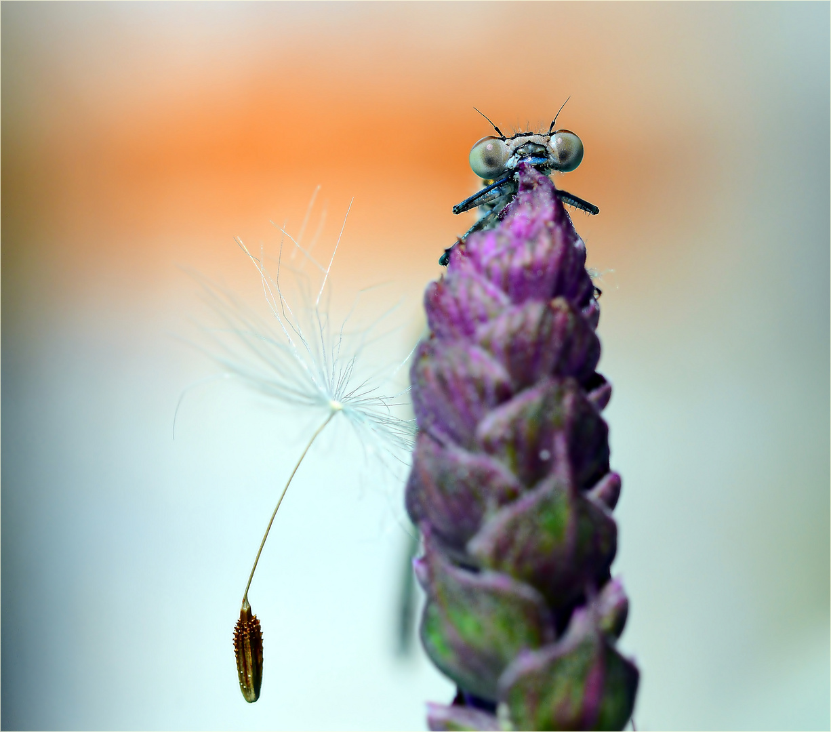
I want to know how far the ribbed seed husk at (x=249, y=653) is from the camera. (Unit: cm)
It's 2.2 centimeters away.
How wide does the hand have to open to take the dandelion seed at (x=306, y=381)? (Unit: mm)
roughly 8 millimeters
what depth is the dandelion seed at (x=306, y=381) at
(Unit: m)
It's about 0.028 meters away.
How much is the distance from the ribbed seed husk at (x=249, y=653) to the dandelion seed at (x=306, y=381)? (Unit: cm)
It's about 1.0 centimeters.
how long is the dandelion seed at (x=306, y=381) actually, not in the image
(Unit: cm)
Around 1.9 centimeters long.
